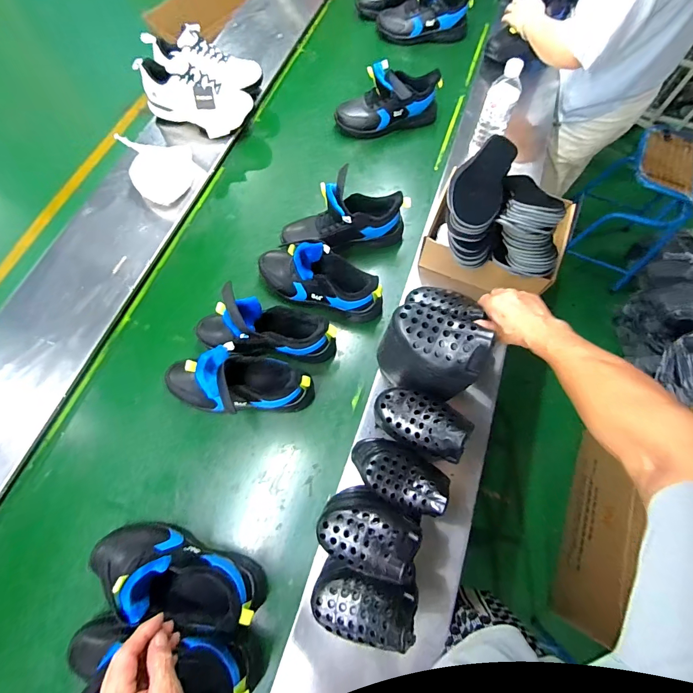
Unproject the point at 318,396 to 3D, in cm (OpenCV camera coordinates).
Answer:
(-5.9, 10.6, 75.9)

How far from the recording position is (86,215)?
2.956 feet

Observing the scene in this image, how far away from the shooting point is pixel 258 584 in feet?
1.924

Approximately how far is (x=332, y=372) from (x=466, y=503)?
1.167ft

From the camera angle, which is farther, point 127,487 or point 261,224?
point 261,224

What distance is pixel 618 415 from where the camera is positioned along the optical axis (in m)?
0.367

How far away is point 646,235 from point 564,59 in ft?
3.241

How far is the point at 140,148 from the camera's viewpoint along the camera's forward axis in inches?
34.17

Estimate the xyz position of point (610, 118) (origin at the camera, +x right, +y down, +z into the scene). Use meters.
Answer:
(0.816, -0.704, 1.110)

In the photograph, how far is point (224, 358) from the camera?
64.1cm

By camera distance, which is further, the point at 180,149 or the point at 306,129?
the point at 306,129

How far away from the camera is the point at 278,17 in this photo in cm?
122.1

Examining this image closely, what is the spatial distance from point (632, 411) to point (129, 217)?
106.0 centimetres

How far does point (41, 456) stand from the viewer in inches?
27.45

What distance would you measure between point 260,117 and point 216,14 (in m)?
1.261

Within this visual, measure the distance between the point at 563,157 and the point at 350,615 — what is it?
1.483 meters

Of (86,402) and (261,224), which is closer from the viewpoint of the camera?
(86,402)

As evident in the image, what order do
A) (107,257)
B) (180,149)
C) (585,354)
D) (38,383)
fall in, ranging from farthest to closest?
1. (180,149)
2. (107,257)
3. (38,383)
4. (585,354)

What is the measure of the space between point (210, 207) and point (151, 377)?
442 mm

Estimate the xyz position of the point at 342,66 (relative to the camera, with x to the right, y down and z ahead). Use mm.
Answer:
(-12, -878, 1127)

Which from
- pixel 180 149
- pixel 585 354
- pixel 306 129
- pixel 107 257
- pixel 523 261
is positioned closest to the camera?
pixel 585 354

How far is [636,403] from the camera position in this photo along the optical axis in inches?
14.09

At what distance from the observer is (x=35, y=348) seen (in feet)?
2.499
